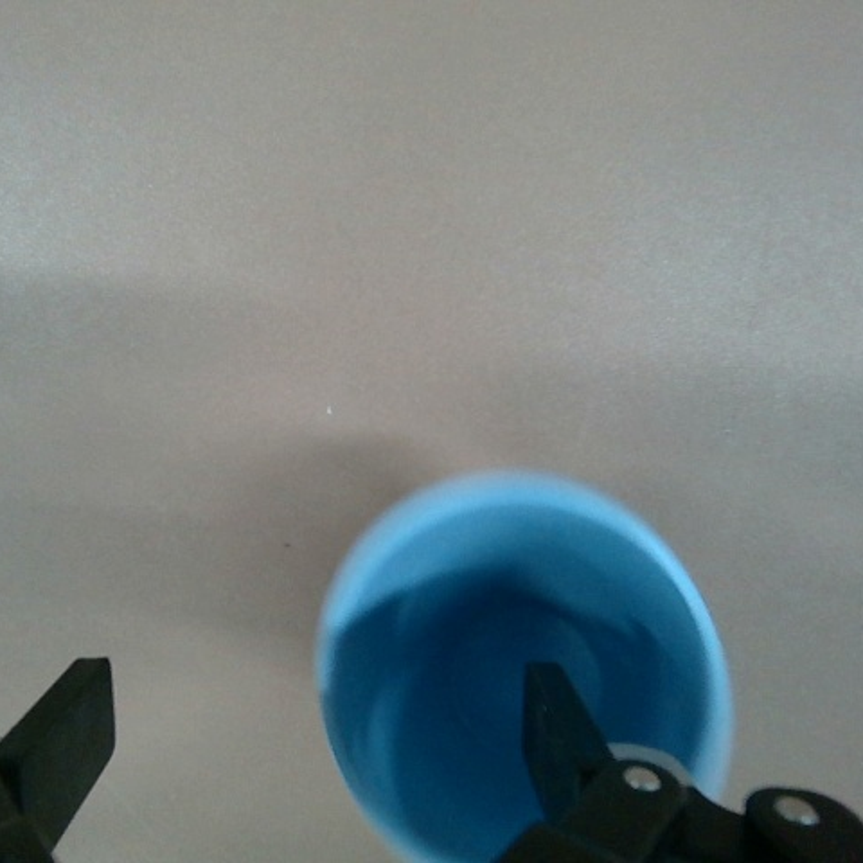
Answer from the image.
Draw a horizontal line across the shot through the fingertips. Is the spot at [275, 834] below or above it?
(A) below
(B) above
A
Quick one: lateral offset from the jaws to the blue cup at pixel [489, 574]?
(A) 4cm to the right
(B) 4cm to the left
A
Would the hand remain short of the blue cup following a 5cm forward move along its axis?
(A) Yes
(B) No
B
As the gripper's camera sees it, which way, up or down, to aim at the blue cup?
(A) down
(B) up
B
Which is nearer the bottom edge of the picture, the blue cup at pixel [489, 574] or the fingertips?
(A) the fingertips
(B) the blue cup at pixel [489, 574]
A
